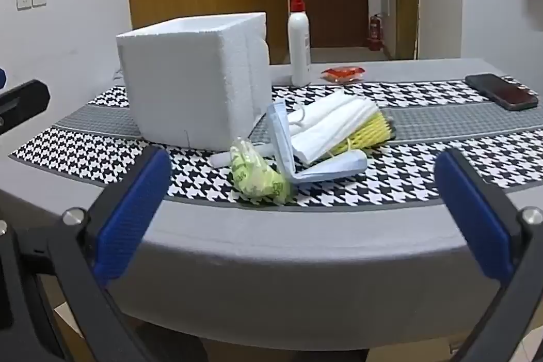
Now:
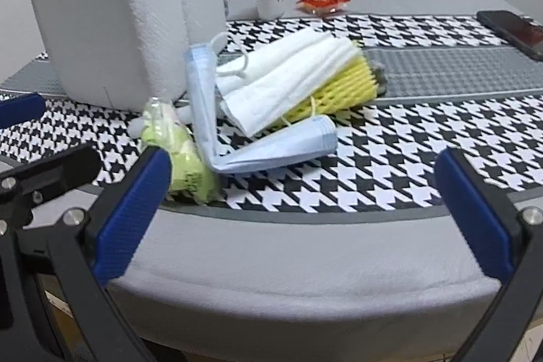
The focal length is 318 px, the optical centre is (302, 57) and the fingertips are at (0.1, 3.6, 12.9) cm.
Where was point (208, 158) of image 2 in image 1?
[289, 173]
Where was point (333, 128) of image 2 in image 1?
[364, 156]
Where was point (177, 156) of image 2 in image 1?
[265, 173]
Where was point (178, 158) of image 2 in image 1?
[266, 174]
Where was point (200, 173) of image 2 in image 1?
[282, 182]
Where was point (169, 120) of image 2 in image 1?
[254, 151]
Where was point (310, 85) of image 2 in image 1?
[347, 131]
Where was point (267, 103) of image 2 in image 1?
[319, 141]
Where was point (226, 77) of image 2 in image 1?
[290, 125]
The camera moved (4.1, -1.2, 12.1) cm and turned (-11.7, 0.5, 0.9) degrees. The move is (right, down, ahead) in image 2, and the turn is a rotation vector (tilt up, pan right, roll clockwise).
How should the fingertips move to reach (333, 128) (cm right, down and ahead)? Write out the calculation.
Match in image 1: (364, 156)
Lens distortion: too large to triangulate
Depth ~ 20.3 cm
Right of the camera = (x - centre x) * depth / focal length = (333 - 302) * 20.3 / 318 = 2.0 cm
Down from the camera = (y - centre y) * depth / focal length = (128 - 57) * 20.3 / 318 = 4.5 cm
From the fingertips = (right, down, depth) - fingertips = (2.0, 4.5, 20.3) - (0.1, 3.6, 12.9) = (1.9, 0.9, 7.4) cm
If I closed now, would that point be between the fingertips? no
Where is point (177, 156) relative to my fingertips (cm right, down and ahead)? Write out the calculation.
Match in image 1: (265, 173)
Lens distortion: too large to triangulate
Depth ~ 17.7 cm
Right of the camera ~ -7.7 cm
Down from the camera ~ 6.0 cm
From the fingertips = (right, down, depth) - fingertips = (-7.7, 6.0, 17.7) - (0.1, 3.6, 12.9) = (-7.8, 2.4, 4.8) cm
If I closed now, would that point be between the fingertips? no
